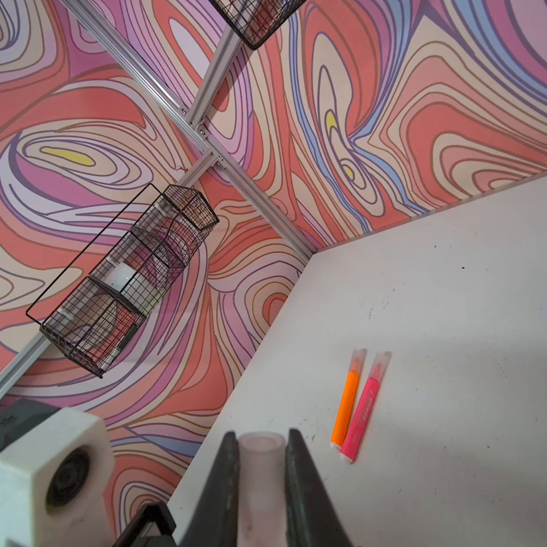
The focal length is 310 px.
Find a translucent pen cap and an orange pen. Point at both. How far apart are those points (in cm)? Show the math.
Translucent pen cap: at (262, 456), depth ≈ 8.1 cm
Orange pen: at (345, 408), depth ≈ 40.5 cm
Offset across the image ≈ 16.6 cm
Depth offset = 40.5 − 8.1 = 32.4 cm
Straight-line distance = √(offset across the image² + depth offset²) = √(16.6² + 32.4²) = 36.4 cm
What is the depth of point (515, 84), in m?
0.399
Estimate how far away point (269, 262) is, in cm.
85.8
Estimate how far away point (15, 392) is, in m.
0.568
